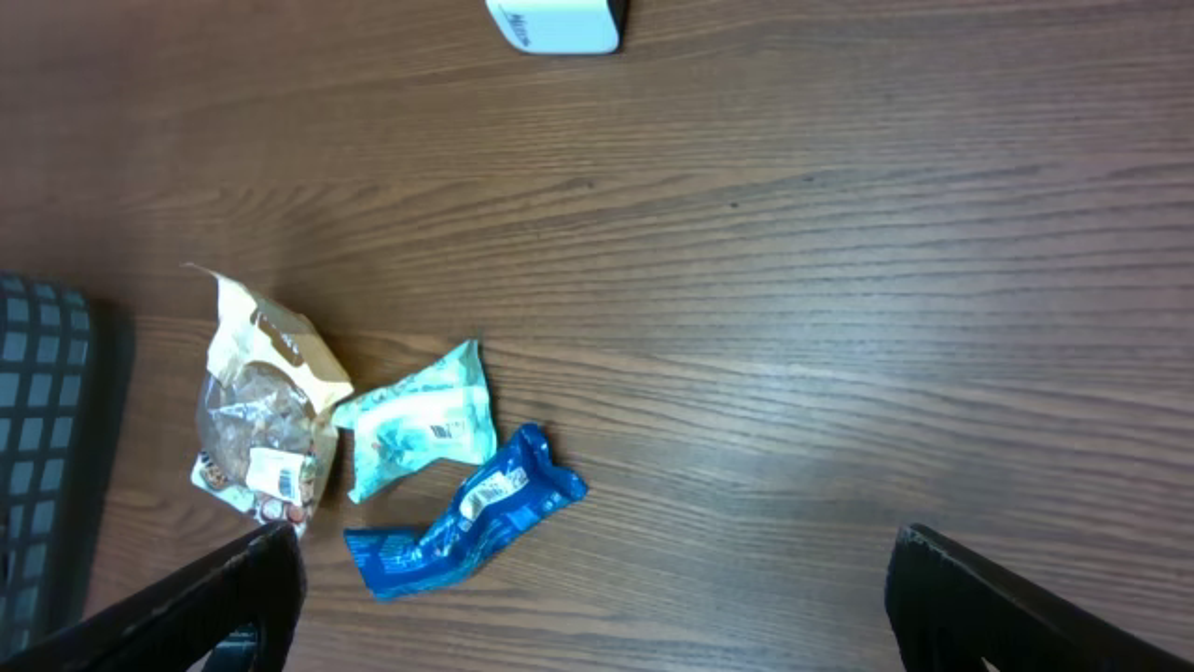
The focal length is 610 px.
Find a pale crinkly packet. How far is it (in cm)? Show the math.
Pixel: (275, 385)
Edges: (201, 398), (331, 409)
Span in the image = sqrt((331 - 201)^2 + (409 - 398)^2) = 130 px
Real span: about 10.1 cm
Distance = focal length * real span / span in the image = 610 * 10.1 / 130 = 47.4 cm
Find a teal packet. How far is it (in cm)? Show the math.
Pixel: (420, 420)
Edges: (355, 440), (490, 397)
Span in the image = sqrt((490 - 355)^2 + (440 - 397)^2) = 142 px
Real span: about 9.8 cm
Distance = focal length * real span / span in the image = 610 * 9.8 / 142 = 42.1 cm
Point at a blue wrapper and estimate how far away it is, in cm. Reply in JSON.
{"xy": [519, 488], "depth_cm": 38.0}
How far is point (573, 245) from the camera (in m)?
0.42
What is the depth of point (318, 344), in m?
0.44
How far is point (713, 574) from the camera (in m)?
0.36
